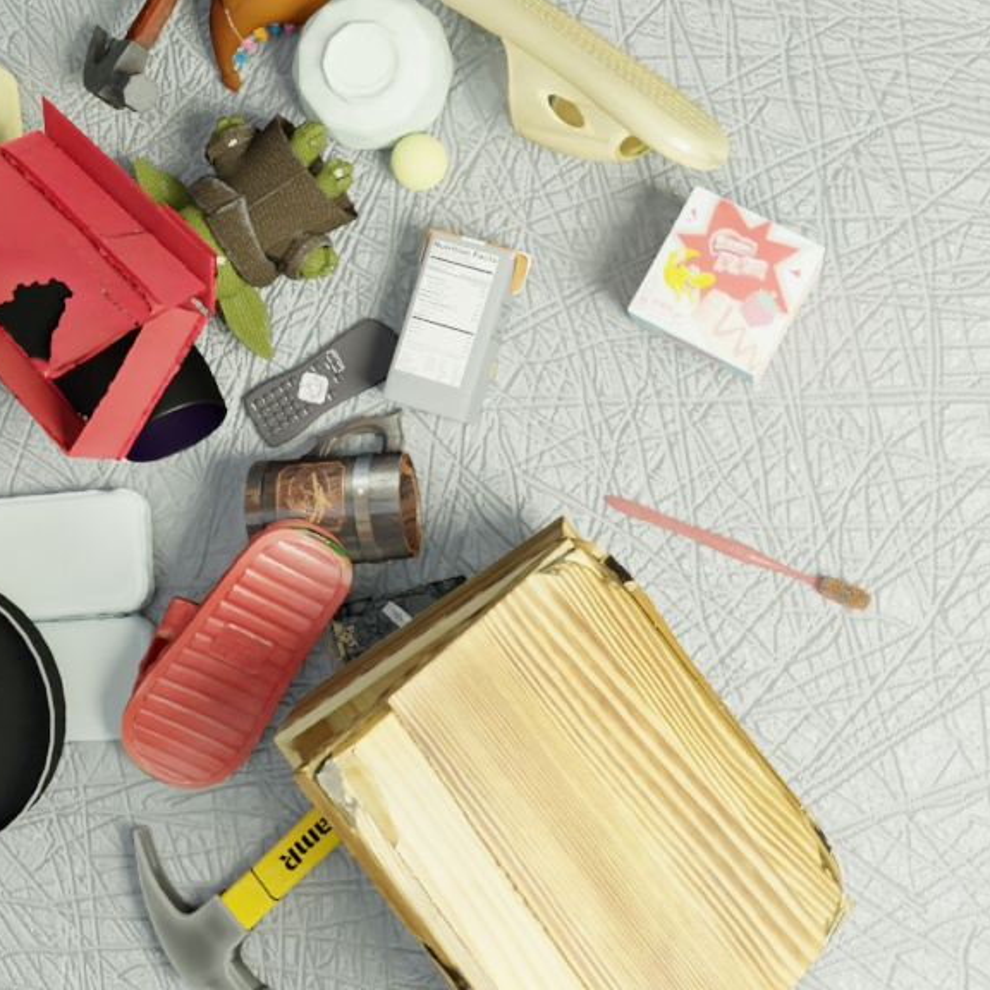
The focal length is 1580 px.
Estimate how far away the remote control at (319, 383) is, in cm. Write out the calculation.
Opposite edges: (252, 424), (397, 334)
Real size across the view ≈ 12.4 cm
Size in the image = √((397 - 252)² + (424 - 334)²) = 171 px
Distance from the camera = focal length · real size / size in the image = 1580 · 12.4 / 171 = 114.6 cm
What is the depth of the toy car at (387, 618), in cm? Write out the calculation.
Opposite edges: (334, 665), (466, 576)
Real size across the view ≈ 11.0 cm
Size in the image = √((466 - 334)² + (665 - 576)²) = 159 px
Distance from the camera = focal length · real size / size in the image = 1580 · 11.0 / 159 = 109.3 cm
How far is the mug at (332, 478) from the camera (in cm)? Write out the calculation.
Opposite edges: (244, 487), (419, 487)
Real size across the view ≈ 12.3 cm
Size in the image = 419 - 244 = 175 px
Distance from the camera = focal length · real size / size in the image = 1580 · 12.3 / 175 = 111.1 cm
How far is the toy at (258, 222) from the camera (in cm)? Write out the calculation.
Opposite edges: (140, 158), (263, 359)
Real size across the view ≈ 16.9 cm
Size in the image = √((263 - 140)² + (359 - 158)²) = 236 px
Distance from the camera = focal length · real size / size in the image = 1580 · 16.9 / 236 = 113.1 cm
